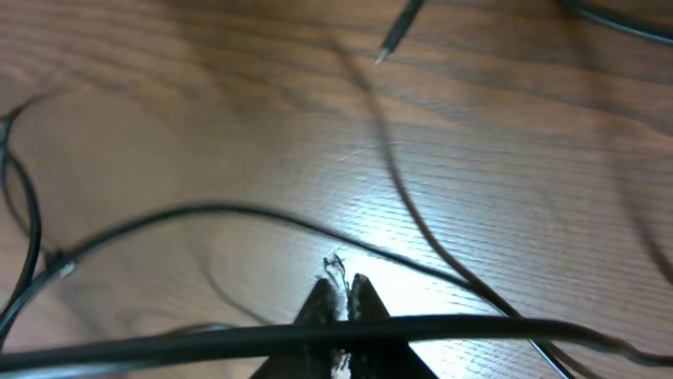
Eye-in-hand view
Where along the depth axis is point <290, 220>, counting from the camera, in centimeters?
Around 22.4 cm.
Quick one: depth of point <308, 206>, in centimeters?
That's 21.7 cm.
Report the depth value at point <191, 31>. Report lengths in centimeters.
Estimated at 21.9 cm.
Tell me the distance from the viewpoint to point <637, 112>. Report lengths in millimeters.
I'd say 144 mm.
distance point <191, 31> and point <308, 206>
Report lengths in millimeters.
It comes to 136 mm.
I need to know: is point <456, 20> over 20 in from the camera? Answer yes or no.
No.
